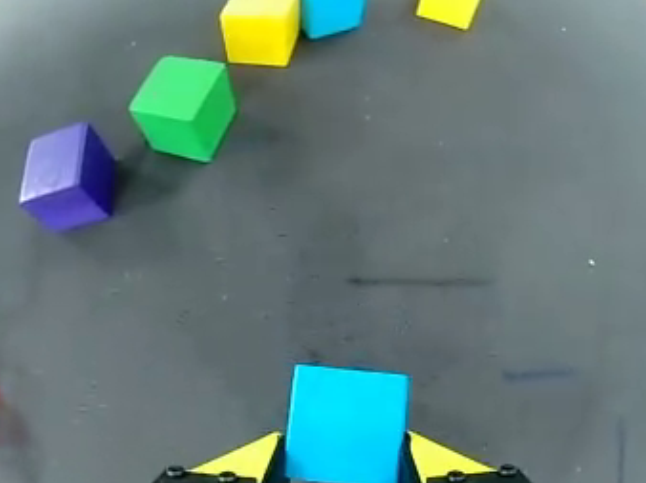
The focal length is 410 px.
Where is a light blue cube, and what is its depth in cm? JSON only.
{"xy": [346, 411], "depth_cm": 10.1}
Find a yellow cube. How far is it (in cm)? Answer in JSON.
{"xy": [260, 18], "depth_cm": 14.0}
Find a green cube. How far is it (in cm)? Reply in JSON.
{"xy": [184, 105], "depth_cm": 12.5}
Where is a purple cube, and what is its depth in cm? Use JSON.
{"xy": [69, 163], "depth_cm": 11.5}
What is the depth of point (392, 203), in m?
0.156
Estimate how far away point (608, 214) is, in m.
0.167
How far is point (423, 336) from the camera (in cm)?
14.4
